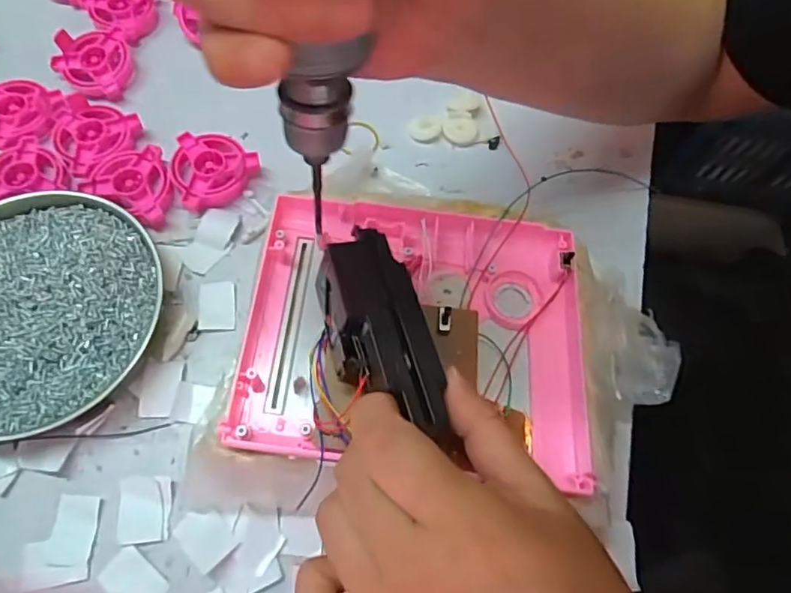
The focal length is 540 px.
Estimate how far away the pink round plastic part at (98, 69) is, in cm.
37.7
